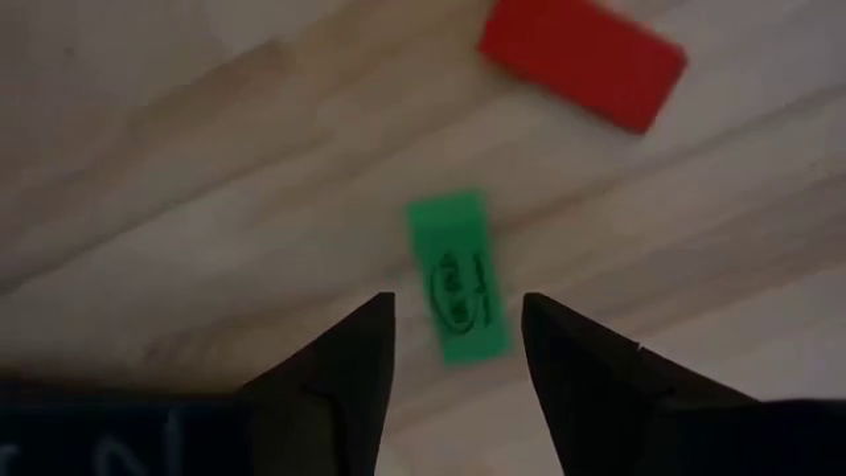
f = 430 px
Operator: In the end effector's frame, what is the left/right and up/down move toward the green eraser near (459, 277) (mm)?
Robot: left by 1, up by 5
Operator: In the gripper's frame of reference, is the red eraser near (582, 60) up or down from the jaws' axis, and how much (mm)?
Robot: up by 61
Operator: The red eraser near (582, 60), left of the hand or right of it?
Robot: right
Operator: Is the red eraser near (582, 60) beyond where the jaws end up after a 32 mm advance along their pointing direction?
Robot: no
